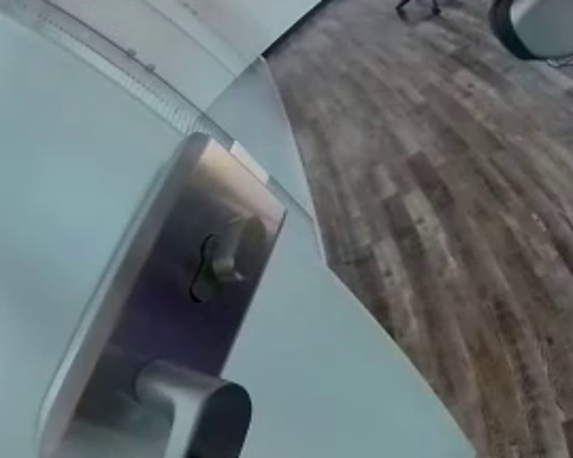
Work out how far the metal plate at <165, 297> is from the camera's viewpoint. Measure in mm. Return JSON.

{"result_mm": 117}

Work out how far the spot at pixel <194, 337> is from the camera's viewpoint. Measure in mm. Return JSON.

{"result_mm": 121}

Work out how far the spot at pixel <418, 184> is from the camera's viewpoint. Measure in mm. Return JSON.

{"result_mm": 1559}

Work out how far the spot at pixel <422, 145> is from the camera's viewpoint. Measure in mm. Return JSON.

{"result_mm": 1691}

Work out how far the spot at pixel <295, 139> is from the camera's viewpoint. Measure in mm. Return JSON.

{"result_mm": 2523}

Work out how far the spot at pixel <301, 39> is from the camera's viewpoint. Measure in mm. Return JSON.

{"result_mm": 3856}

